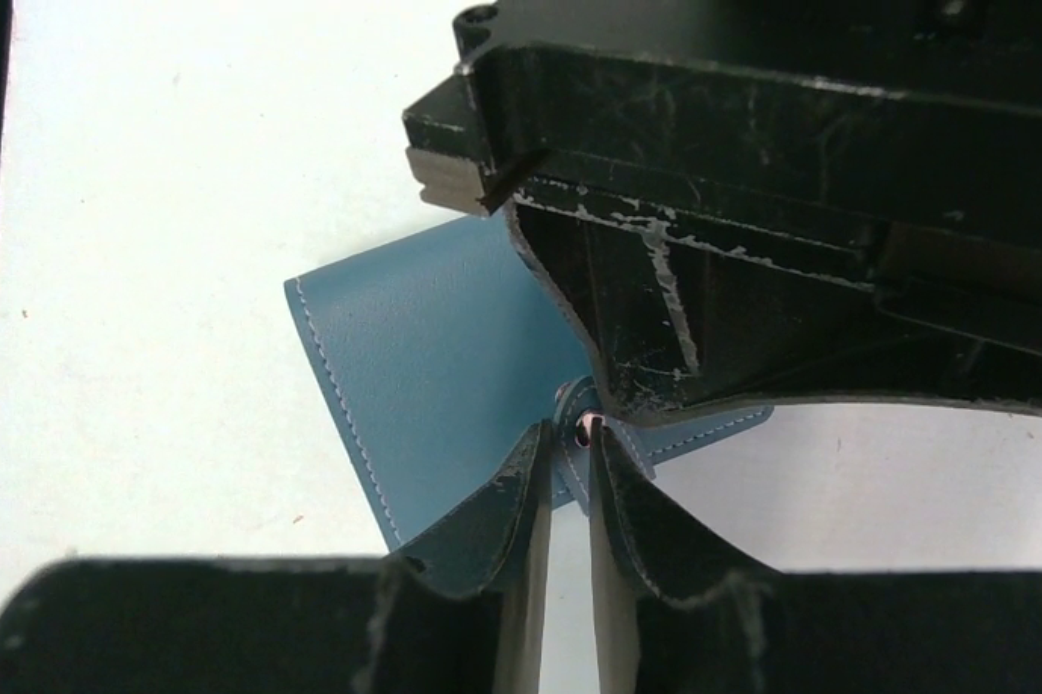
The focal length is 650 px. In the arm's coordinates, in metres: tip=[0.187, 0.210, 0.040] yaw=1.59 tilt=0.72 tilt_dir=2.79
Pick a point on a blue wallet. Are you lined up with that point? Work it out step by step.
Blue wallet: at (443, 348)
Spot straight below the gripper: (534, 400)
Offset right in the picture: about -0.027 m
Offset up in the picture: about 0.021 m
Picture right, in the arm's axes = (cos(yaw), sin(yaw)) = (cos(1.59), sin(1.59)) = (-0.019, 1.000)
Picture up, in the arm's axes = (-sin(yaw), cos(yaw)) = (-1.000, -0.019)
Move = offset right * picture right + offset up * picture up = -0.027 * (-0.019, 1.000) + 0.021 * (-1.000, -0.019) = (-0.020, -0.027) m
New position = tip + move = (0.187, 0.210) + (-0.020, -0.027) = (0.167, 0.183) m
Length of the move = sqrt((-0.020)^2 + (-0.027)^2) = 0.034 m
Lined up (within 0.02 m)? 0.034 >= 0.02, so no
